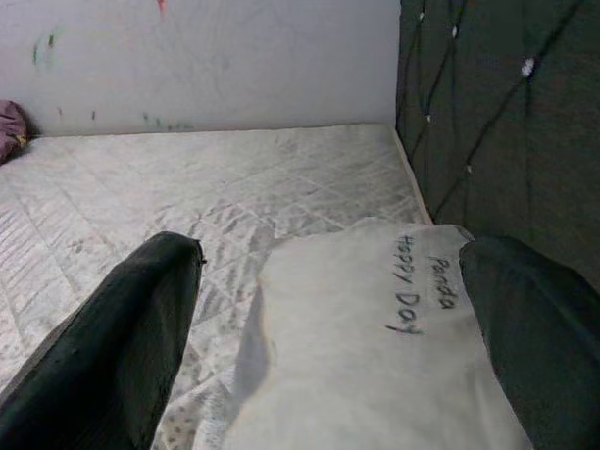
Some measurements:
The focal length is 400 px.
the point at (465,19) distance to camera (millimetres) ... 575
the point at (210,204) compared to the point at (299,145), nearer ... point at (210,204)
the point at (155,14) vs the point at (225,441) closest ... point at (225,441)
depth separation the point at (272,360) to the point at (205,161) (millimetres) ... 733
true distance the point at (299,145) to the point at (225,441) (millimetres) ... 906
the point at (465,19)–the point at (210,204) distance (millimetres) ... 616
